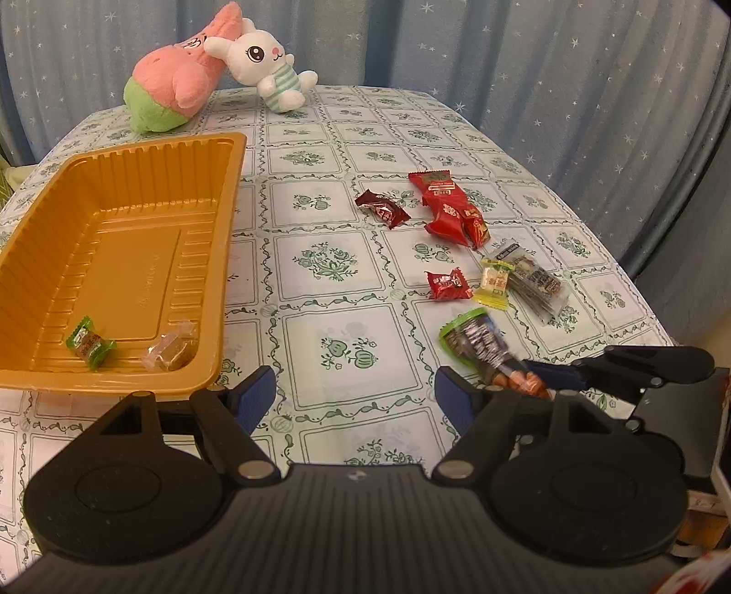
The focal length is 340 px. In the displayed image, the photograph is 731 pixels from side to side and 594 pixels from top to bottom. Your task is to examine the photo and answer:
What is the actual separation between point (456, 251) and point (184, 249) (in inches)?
9.75

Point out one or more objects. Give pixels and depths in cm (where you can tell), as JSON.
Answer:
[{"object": "white rabbit plush", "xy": [267, 69], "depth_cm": 42.4}, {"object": "clear-wrapped brown candy", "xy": [170, 353]}, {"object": "pink plush", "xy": [178, 89], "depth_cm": 34.6}, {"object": "table", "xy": [347, 283], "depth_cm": 26.6}, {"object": "green-wrapped candy", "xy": [90, 343], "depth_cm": 18.0}, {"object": "orange tray", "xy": [229, 220], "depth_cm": 20.7}]

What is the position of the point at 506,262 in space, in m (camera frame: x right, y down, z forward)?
(0.134, -0.023, 0.281)

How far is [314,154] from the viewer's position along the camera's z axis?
15.53 inches

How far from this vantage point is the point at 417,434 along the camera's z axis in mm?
193

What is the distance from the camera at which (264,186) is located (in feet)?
1.118

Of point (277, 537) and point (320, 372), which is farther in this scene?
point (320, 372)

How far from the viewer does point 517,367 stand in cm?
20.1

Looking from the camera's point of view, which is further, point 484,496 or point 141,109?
point 141,109

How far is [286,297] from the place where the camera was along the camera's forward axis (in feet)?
0.824

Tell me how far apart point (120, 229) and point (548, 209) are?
1.673ft

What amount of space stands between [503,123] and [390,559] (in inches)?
37.96

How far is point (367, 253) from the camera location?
0.957 feet

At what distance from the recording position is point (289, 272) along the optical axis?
0.877 ft

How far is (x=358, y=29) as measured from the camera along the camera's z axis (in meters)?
0.549

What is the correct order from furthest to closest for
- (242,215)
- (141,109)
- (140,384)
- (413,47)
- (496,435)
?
(413,47), (141,109), (242,215), (140,384), (496,435)

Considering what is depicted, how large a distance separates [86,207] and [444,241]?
37.9 cm

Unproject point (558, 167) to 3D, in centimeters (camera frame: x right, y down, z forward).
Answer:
(58.6, -35.3, 81.0)
